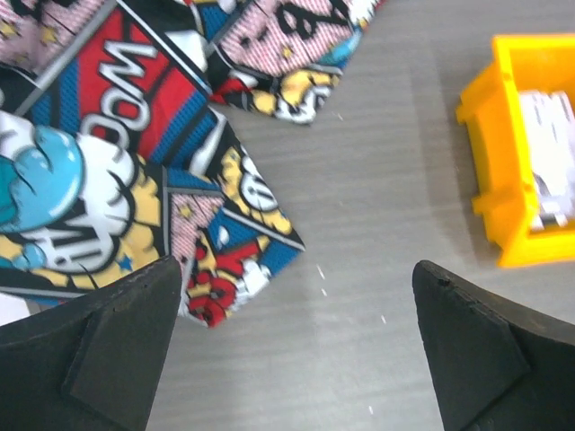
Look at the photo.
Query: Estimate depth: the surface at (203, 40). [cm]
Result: Around 30.3 centimetres.
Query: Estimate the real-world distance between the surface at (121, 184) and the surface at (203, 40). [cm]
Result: Around 12.7 centimetres.
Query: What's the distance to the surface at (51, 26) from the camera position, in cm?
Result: Around 26.4 centimetres.
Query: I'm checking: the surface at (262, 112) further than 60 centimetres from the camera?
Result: No.
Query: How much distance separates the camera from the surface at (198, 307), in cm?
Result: Around 30.9 centimetres.
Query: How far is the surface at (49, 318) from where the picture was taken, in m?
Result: Around 0.089 metres.
